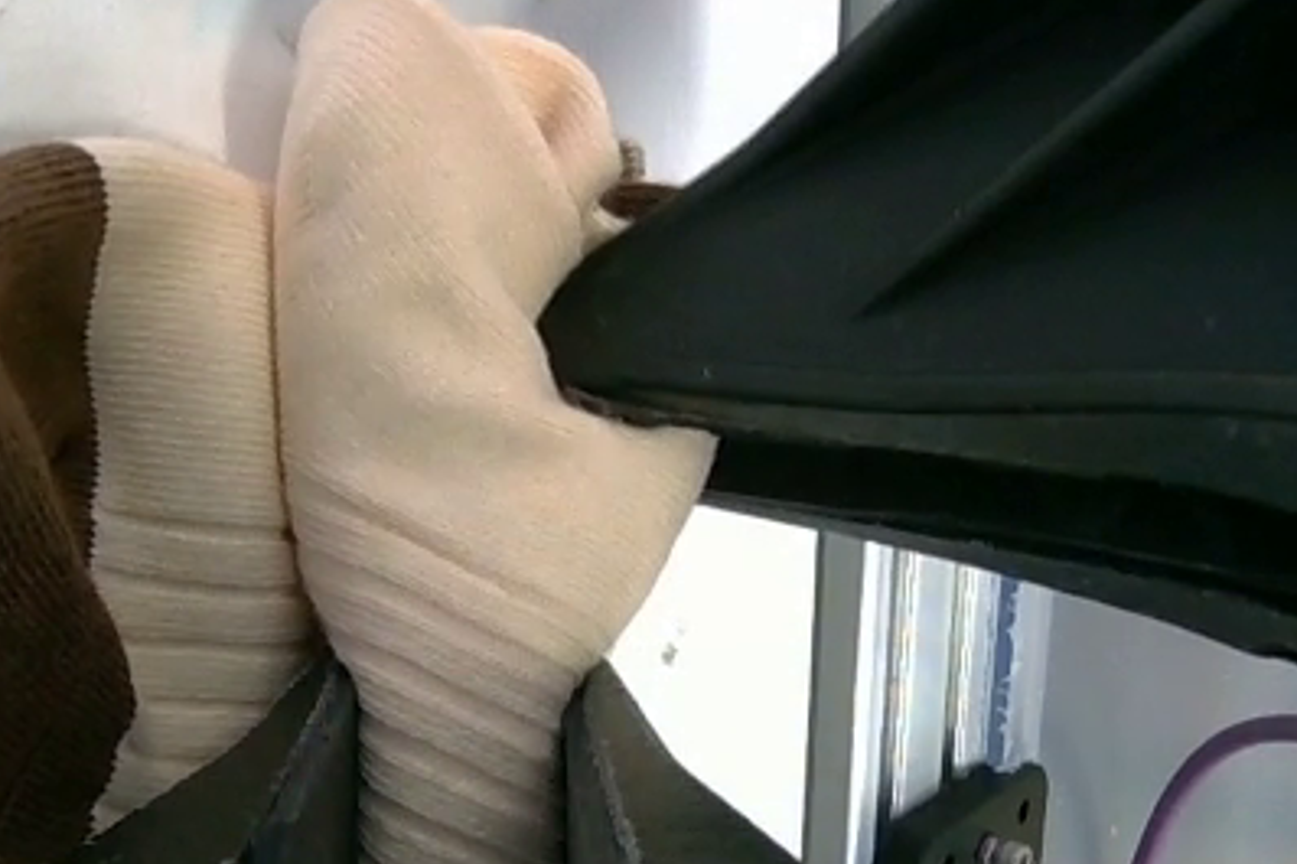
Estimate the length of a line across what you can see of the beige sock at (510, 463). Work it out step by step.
Actual size ~ 4.3 cm
Endpoints: (292, 497), (698, 435)
Apparent size = sqrt((698 - 292)**2 + (497 - 435)**2) = 411 px
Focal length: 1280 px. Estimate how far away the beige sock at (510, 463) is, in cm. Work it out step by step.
Depth = focal length * actual size / apparent size = 1280 * 4.3 / 411 = 13.4 cm
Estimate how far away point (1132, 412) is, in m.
0.100
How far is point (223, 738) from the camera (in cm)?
13.3
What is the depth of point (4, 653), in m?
0.109
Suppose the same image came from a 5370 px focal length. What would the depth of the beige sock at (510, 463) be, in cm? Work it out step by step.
Depth = focal length * actual size / apparent size = 5370 * 4.3 / 411 = 56.2 cm
